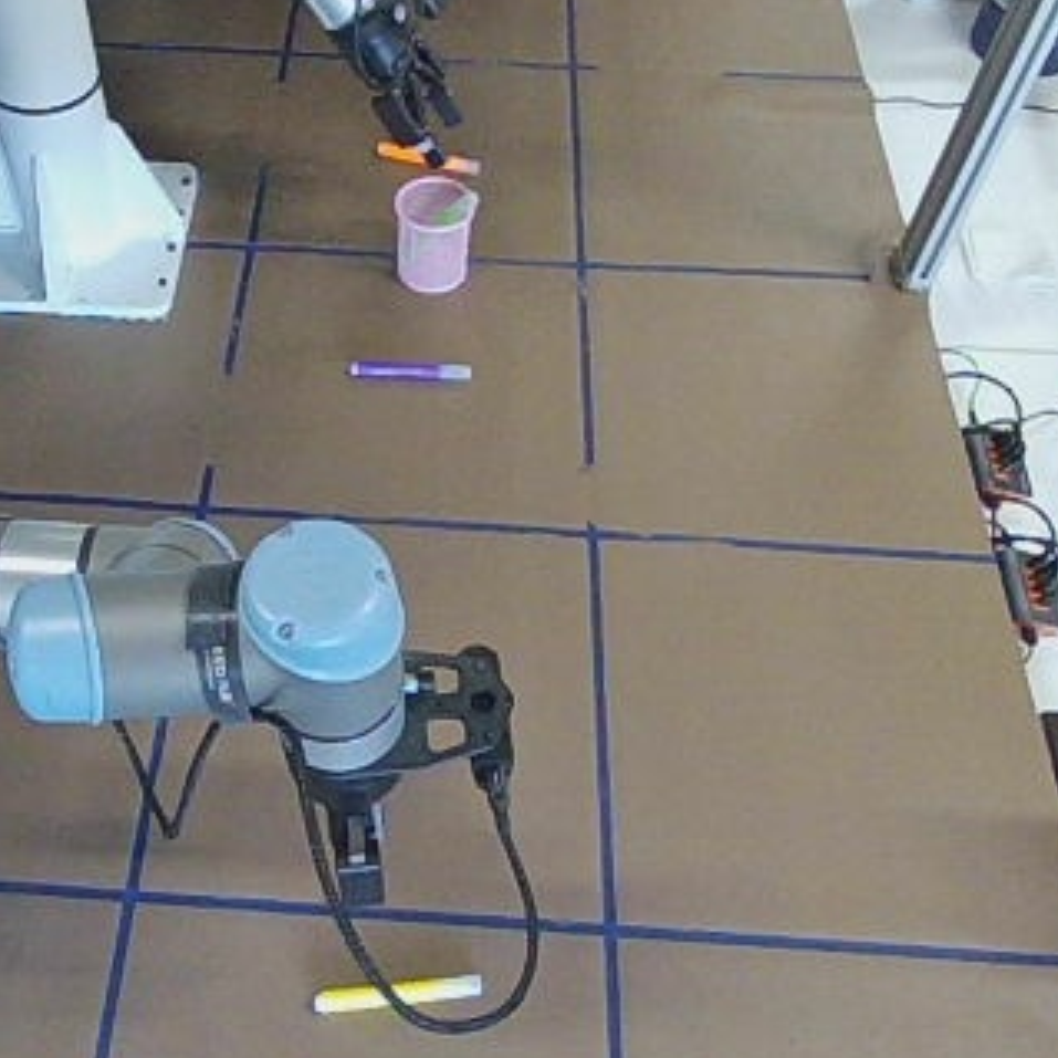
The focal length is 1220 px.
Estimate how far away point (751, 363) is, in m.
1.375
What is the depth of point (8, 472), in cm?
128.3
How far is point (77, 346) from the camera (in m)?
1.390
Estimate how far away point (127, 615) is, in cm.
59.4
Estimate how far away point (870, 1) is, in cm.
197.7
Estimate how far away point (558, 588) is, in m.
1.199
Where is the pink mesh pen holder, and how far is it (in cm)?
(432, 233), 139.6 cm
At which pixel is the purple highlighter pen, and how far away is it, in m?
(363, 366), 1.360 m
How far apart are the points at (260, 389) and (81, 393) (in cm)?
19.6
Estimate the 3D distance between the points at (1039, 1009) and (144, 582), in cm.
81.7
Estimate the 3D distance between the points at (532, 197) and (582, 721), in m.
0.737
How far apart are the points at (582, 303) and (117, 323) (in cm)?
53.8
